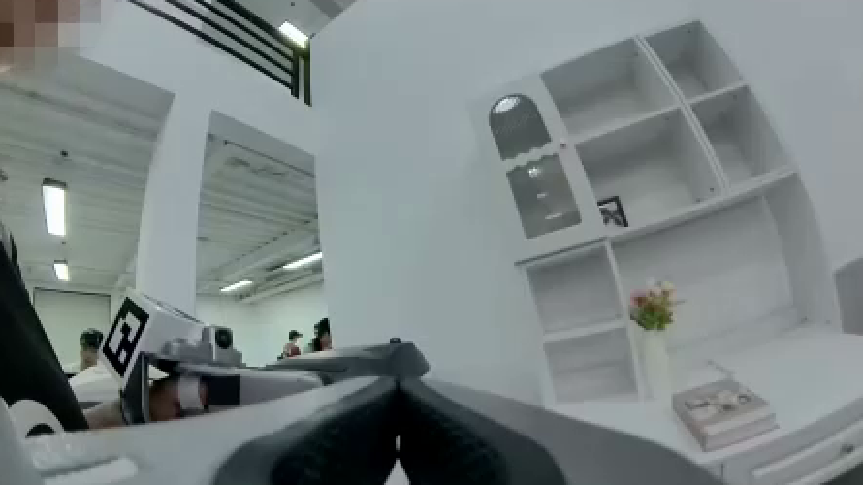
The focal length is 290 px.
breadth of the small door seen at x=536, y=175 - 11 in
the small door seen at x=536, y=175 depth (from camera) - 36 in
